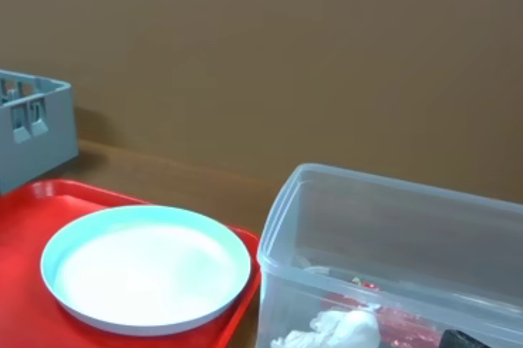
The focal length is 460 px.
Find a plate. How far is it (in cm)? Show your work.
Pixel: (147, 269)
Endpoints: (40, 270), (250, 270)
Size in the image = 250 - 40 = 210 px
Real size ~ 17.9 cm
Distance = focal length * real size / size in the image = 460 * 17.9 / 210 = 39.2 cm
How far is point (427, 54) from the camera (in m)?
0.505
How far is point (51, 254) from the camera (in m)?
0.407
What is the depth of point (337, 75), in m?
0.549
